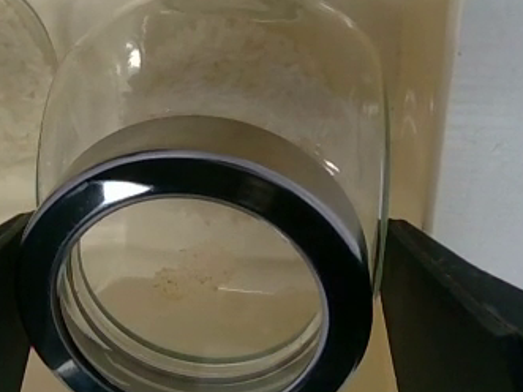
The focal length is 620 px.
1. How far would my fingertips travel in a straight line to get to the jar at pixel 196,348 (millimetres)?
28
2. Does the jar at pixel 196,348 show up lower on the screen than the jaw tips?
yes
